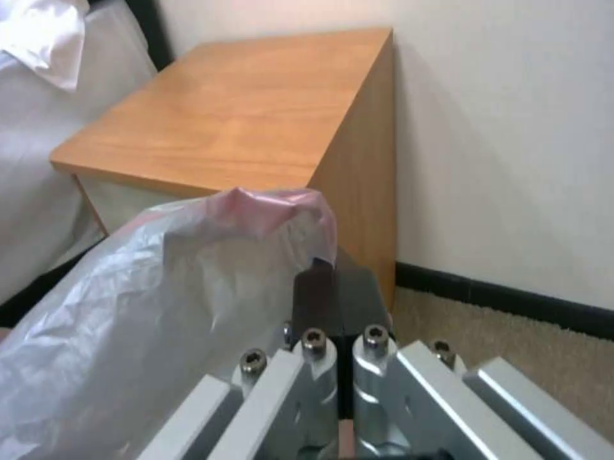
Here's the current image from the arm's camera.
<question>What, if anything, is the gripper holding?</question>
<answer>A translucent plastic bag</answer>
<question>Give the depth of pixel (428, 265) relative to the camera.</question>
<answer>69.6 centimetres</answer>
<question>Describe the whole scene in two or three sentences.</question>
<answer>A robot gripper with silver metal parts and dark fingers is holding a translucent plastic bag with a pinkish-red part near its top. Behind it is a piece of furniture with a wood-coloured top and side, near a pale wall with a black baseboard and a brownish floor. Some white, wrinkled material is visible at the left.</answer>
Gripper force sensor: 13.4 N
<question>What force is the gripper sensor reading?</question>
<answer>13.4 N</answer>
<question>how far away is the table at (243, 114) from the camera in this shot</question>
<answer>36.9 centimetres</answer>
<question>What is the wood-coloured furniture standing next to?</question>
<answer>It is standing next to a pale wall.</answer>
